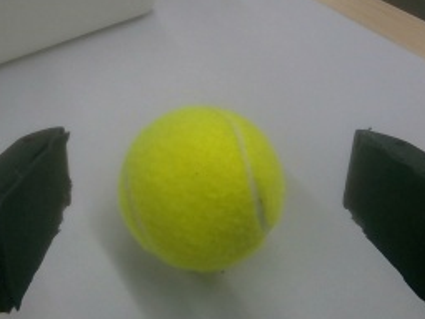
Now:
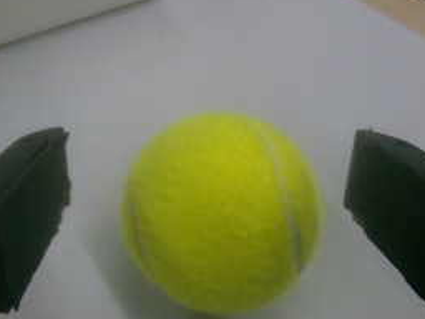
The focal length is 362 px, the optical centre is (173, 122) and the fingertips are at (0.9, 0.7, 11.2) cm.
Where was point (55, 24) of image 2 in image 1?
[59, 40]
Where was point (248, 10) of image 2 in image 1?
[233, 23]
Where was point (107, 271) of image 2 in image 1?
[109, 247]
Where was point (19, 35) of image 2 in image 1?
[27, 51]
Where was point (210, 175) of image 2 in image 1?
[187, 152]
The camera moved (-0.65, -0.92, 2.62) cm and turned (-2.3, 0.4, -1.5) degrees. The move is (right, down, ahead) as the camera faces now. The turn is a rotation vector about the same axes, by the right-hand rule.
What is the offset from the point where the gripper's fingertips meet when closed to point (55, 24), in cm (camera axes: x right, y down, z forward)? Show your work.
Match in image 1: (59, 40)
Lens distortion: small
With the camera's turn undone = (59, 40) rotated by (2.3, -0.4, 1.5) degrees = (57, 21)
Disparity in y = 21 - 24 = -3 px, too small to triangulate
Depth by eye ≈ 22.9 cm
Right of the camera = (x - centre x) * depth / focal length = (55 - 173) * 22.9 / 362 = -7.5 cm
Down from the camera = (y - centre y) * depth / focal length = (24 - 122) * 22.9 / 362 = -6.2 cm
From the fingertips = (right, down, depth) - fingertips = (-7.5, -6.2, 22.9) - (0.9, 0.7, 11.2) = (-8.4, -6.9, 11.7) cm
Between the fingers? no
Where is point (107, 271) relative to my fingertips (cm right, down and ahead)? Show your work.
Match in image 1: (109, 247)
Lens distortion: small
With the camera's turn undone = (109, 247) rotated by (2.3, -0.4, 1.5) degrees = (104, 229)
Disparity in y = 229 - 271 = -42 px
Pixels from centre = 229 - 122 = 107 px
Depth = (focal length * move down - pixels from centre * move ahead) / disparity = (362 * (-0.92) - 107 * 2.62) / (-42) = (-333.04 - 280.34) / (-42) = -613.38 / (-42) = 14.6 cm
Right of the camera = (x - centre x) * depth / focal length = (107 - 173) * 14.6 / 362 = -2.7 cm
Down from the camera = (y - centre y) * depth / focal length = (271 - 122) * 14.6 / 362 = 6.0 cm
From the fingertips = (right, down, depth) - fingertips = (-2.7, 6.0, 14.6) - (0.9, 0.7, 11.2) = (-3.6, 5.3, 3.4) cm
Between the fingers? no
